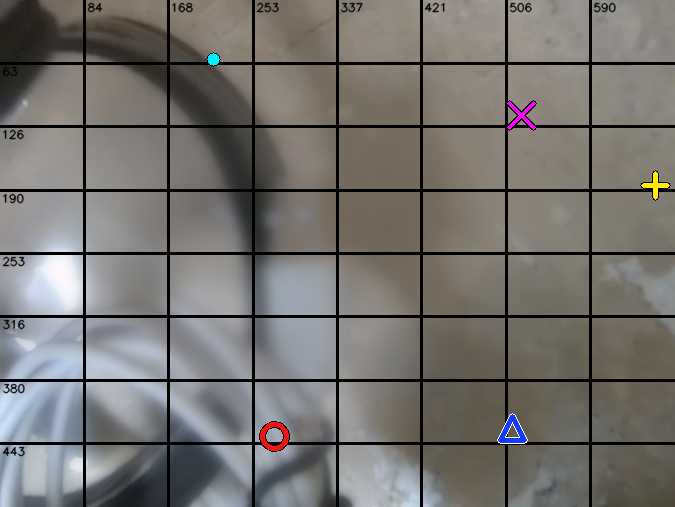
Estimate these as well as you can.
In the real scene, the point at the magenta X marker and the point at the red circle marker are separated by 0.07 m, point to point.
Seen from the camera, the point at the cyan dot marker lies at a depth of 0.13 m.
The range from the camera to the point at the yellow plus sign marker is 0.12 m.
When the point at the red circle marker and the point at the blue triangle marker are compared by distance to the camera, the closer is the point at the red circle marker.
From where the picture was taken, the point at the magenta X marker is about 0.12 m away.
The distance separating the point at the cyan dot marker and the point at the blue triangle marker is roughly 0.09 m.
